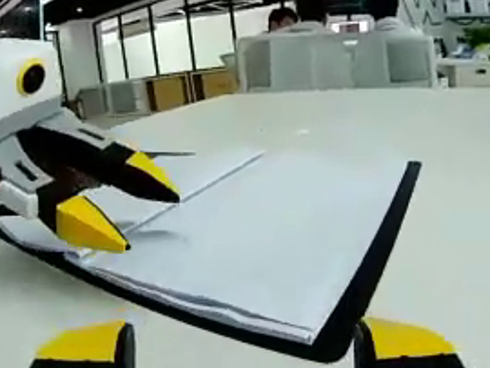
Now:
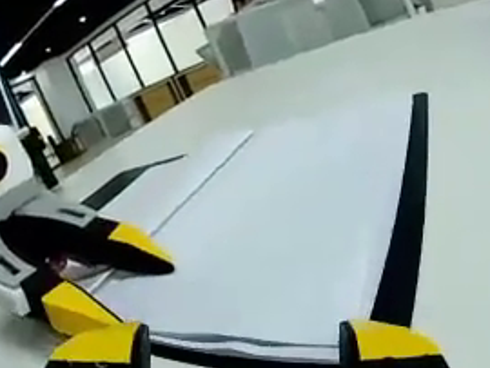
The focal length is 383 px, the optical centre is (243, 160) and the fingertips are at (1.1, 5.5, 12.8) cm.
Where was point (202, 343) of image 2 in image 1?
[197, 305]
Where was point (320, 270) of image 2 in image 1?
[301, 275]
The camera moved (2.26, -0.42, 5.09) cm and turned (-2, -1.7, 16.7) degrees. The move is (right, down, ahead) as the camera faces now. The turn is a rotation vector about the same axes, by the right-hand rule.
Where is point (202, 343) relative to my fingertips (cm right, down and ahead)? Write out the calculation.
In image 1: (197, 305)
Lens distortion: too large to triangulate
Depth ≈ 16.0 cm
Right of the camera ≈ -1.9 cm
Down from the camera ≈ 8.4 cm
From the fingertips = (right, down, depth) - fingertips = (-1.9, 8.4, 16.0) - (1.1, 5.5, 12.8) = (-3.0, 2.9, 3.2) cm
Between the fingers? no
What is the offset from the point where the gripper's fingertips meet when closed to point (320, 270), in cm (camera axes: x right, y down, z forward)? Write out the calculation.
In image 1: (301, 275)
Lens distortion: small
With the camera's turn undone = (301, 275) rotated by (2, 1.7, -16.7) degrees = (341, 238)
Disparity in y = 238 - 270 = -32 px
Pixels from centre = 238 - 160 = 78 px
Depth = (focal length * move down - pixels from centre * move ahead) / disparity = (383 * (-0.42) - 78 * 5.09) / (-32) = (-160.86 - 397.02) / (-32) = -557.88 / (-32) = 17.4 cm
Right of the camera ≈ 3.6 cm
Down from the camera ≈ 5.2 cm
From the fingertips = (right, down, depth) - fingertips = (3.6, 5.2, 17.4) - (1.1, 5.5, 12.8) = (2.5, -0.3, 4.6) cm
Between the fingers? no
